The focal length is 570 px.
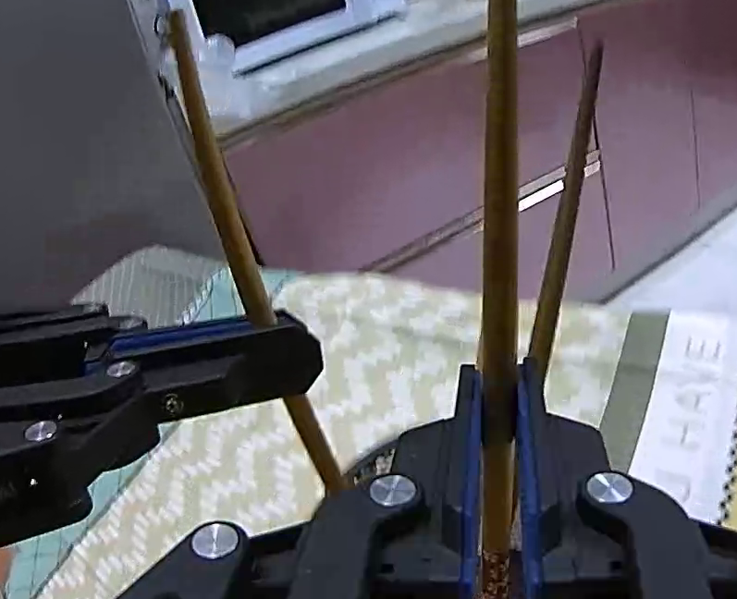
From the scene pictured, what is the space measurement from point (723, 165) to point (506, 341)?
1601 millimetres

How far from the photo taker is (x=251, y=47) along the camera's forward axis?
95.6cm

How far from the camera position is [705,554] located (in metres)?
0.059

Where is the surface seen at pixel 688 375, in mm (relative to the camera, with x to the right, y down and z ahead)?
(165, 44, 262)

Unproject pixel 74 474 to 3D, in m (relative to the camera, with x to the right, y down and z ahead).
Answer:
(-0.056, 0.033, 0.093)

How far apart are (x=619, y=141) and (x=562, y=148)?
0.171 m

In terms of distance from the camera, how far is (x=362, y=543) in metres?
0.071

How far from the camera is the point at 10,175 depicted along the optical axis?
2.099 feet

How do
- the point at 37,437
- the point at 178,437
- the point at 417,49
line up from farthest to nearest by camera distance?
the point at 417,49
the point at 178,437
the point at 37,437

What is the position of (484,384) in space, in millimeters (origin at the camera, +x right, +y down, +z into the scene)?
(23, 17, 112)

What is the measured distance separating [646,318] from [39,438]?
30.3 centimetres

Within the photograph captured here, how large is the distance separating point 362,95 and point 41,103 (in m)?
0.502

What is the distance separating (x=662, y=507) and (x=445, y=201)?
0.978 metres

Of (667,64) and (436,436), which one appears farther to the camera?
(667,64)

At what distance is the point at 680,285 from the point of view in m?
1.308

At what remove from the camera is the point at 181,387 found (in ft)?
0.396

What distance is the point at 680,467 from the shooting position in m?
0.230

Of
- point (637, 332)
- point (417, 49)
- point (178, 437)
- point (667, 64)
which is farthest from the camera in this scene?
point (667, 64)

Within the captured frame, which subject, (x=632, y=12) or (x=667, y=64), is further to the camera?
(x=667, y=64)

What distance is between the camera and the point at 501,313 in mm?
107

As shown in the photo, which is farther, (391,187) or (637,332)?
(391,187)

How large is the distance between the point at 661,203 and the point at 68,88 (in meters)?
1.306

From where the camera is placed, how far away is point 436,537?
0.076 meters
